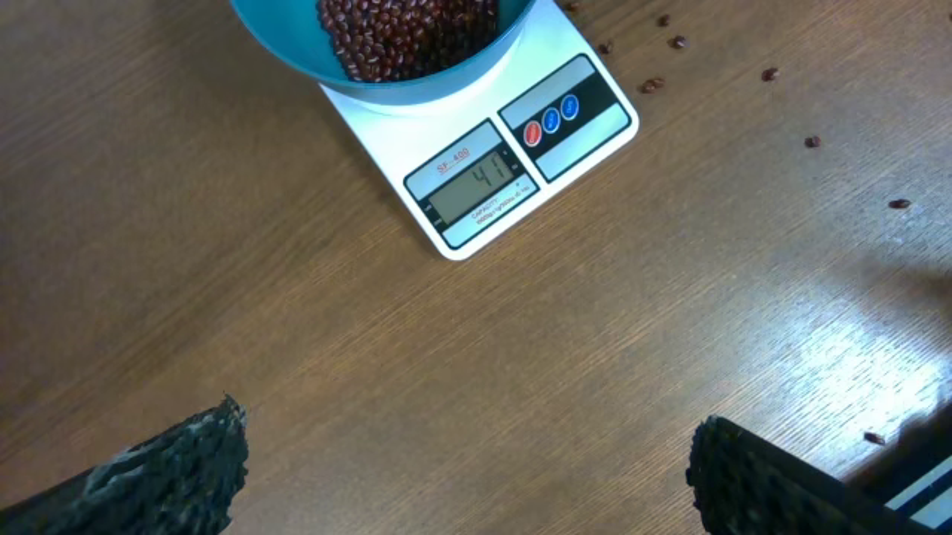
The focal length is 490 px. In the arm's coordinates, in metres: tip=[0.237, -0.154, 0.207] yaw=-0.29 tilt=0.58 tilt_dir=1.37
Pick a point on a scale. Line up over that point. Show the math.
Scale: at (478, 153)
Spot straight below the gripper: (492, 361)
Offset right in the image ≈ -0.010 m
Offset up in the image ≈ 0.129 m
Image right, in the arm's axes = (cos(yaw), sin(yaw)) = (cos(-0.29), sin(-0.29)) = (0.958, -0.286)
Image up, in the arm's axes = (-sin(yaw), cos(yaw)) = (0.286, 0.958)
Move = offset right * image right + offset up * image up = -0.010 * (0.958, -0.286) + 0.129 * (0.286, 0.958) = (0.027, 0.126) m
Goal = tip + move = (0.237, -0.154) + (0.027, 0.126) = (0.264, -0.028) m
Distance to move = sqrt(0.027^2 + 0.126^2) = 0.129 m
Lined up before the move (within 0.02 m)? 0.129 >= 0.02, so no
